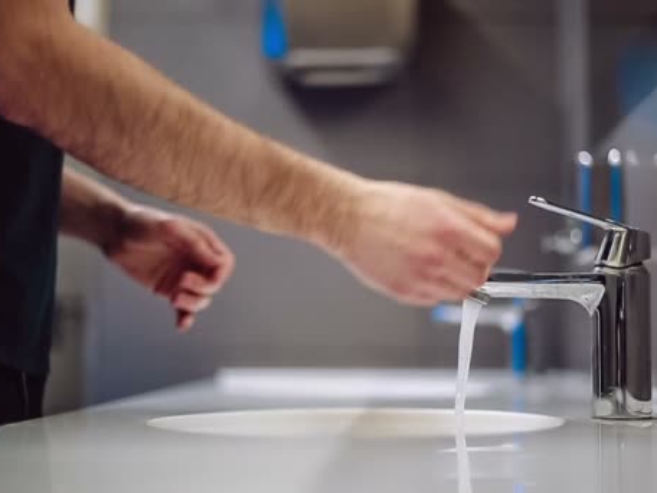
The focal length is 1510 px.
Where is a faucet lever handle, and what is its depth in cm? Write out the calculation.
Pixel: (614, 240)
Edges: (532, 196), (647, 258)
Size in the image = √((647 − 532)² + (258 − 196)²) = 131 px
Actual size ≈ 9.8 cm
Depth = focal length × actual size / size in the image = 1510 × 9.8 / 131 = 113.0 cm
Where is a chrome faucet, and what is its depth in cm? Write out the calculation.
Pixel: (605, 307)
Edges: (539, 198), (649, 417)
Size in the image = √((649 − 539)² + (417 − 198)²) = 245 px
Actual size ≈ 18.4 cm
Depth = focal length × actual size / size in the image = 1510 × 18.4 / 245 = 113.4 cm
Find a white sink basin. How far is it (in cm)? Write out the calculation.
Pixel: (356, 423)
Edges: (149, 423), (564, 420)
Size in the image = √((564 − 149)² + (423 − 420)²) = 415 px
Actual size ≈ 35.3 cm
Depth = focal length × actual size / size in the image = 1510 × 35.3 / 415 = 128.4 cm
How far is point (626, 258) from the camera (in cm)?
113.1
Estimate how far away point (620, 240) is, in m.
1.135
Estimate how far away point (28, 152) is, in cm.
120.8
